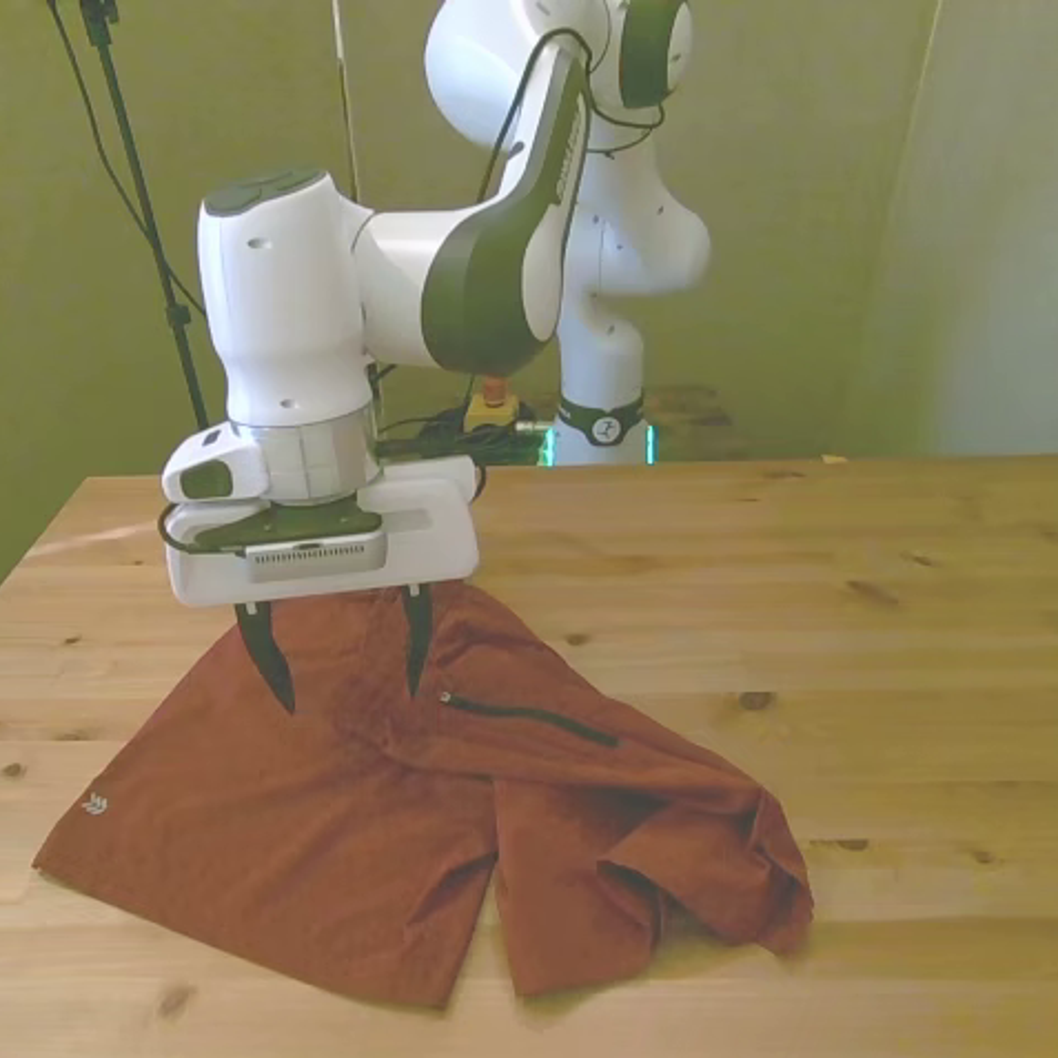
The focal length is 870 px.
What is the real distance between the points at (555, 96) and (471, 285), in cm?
17.2
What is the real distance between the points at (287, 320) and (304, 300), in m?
0.014
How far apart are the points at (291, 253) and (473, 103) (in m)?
0.247
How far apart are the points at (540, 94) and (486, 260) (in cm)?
16.1
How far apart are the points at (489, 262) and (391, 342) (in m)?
0.084
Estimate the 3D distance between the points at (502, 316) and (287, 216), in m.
0.128
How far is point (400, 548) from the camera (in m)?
0.564
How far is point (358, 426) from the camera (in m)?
0.516
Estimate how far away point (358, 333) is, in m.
0.505
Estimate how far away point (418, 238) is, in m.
0.511
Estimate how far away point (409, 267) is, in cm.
50.8
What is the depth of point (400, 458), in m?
0.552
